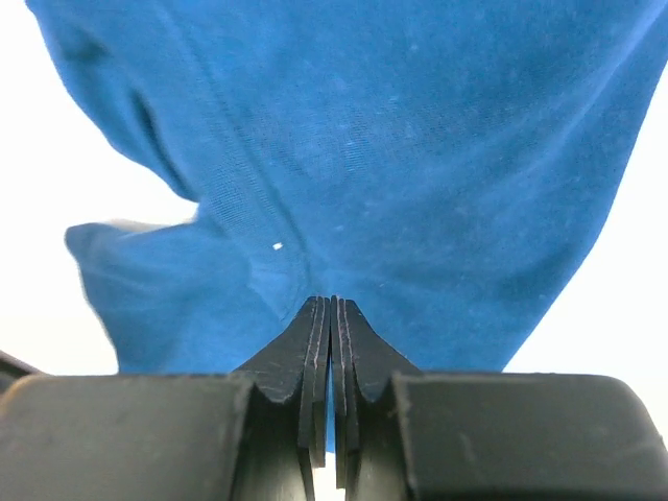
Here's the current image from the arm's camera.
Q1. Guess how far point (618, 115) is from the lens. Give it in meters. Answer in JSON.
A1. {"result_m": 0.135}

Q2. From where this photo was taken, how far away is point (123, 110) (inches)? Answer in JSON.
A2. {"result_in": 5.7}

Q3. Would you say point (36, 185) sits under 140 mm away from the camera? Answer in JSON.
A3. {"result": false}

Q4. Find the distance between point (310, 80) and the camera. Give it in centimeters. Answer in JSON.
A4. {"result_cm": 12.0}

